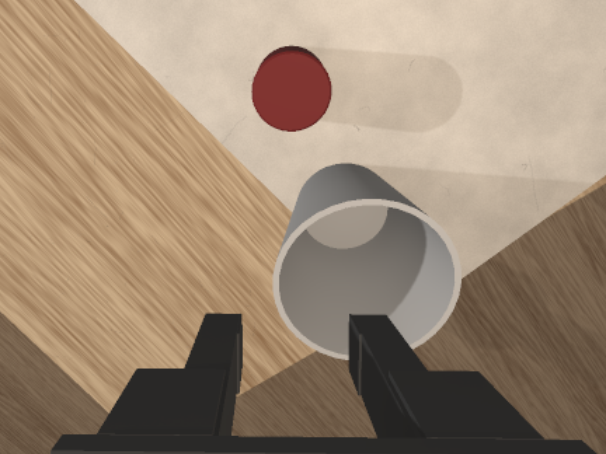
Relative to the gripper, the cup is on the right.
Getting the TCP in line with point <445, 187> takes 10 centimetres to the right and 4 centimetres up.
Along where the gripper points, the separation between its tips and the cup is 15 centimetres.
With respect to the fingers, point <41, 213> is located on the left.
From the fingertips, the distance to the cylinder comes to 14 centimetres.
